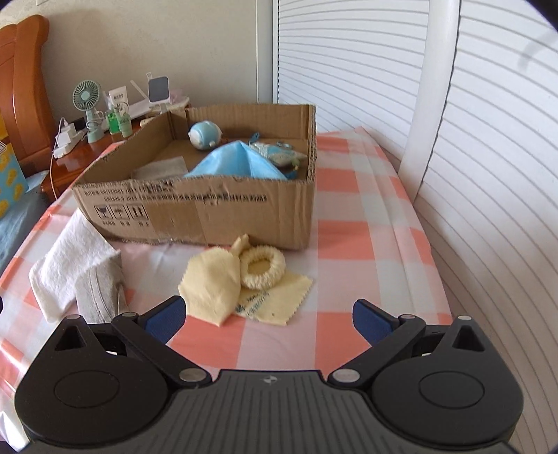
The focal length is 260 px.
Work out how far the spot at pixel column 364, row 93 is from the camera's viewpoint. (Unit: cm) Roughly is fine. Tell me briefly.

The spot at pixel column 364, row 93 sits 44 cm from the camera.

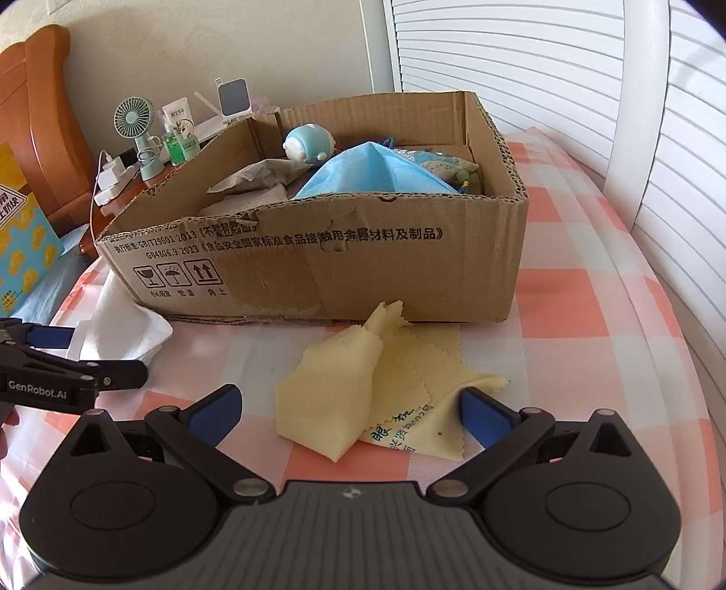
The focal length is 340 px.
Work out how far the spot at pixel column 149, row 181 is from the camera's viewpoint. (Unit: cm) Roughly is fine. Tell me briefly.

The spot at pixel column 149, row 181 sits 63 cm from the camera.

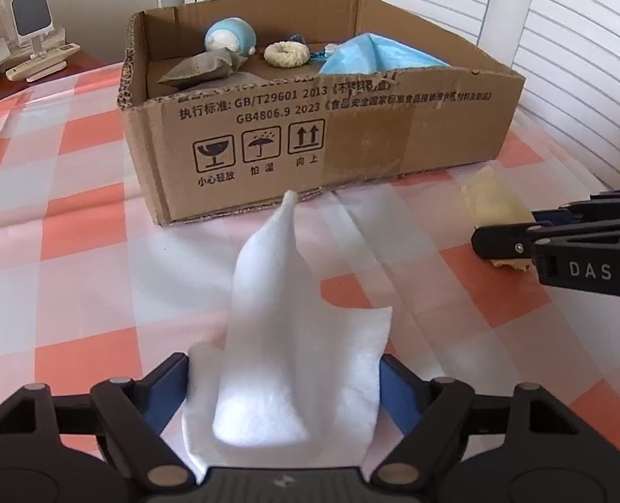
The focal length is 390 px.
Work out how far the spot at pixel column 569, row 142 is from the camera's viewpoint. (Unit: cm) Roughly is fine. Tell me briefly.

The spot at pixel column 569, row 142 sits 39 cm from the camera.

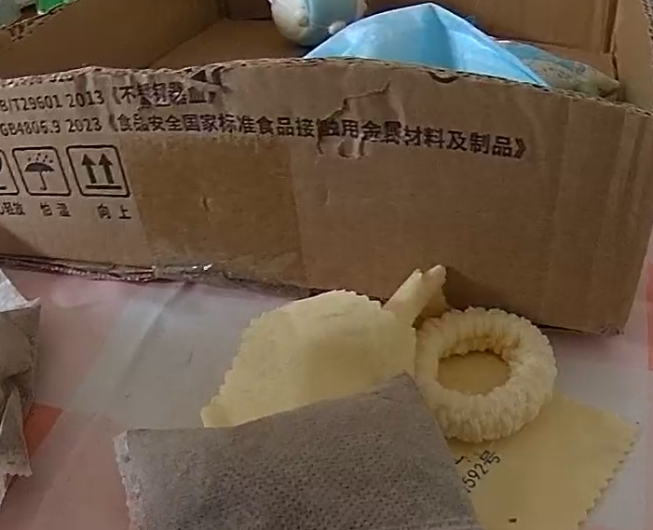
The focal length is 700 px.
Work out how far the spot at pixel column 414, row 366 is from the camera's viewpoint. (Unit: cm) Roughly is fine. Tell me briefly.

The spot at pixel column 414, row 366 sits 18 cm from the camera.

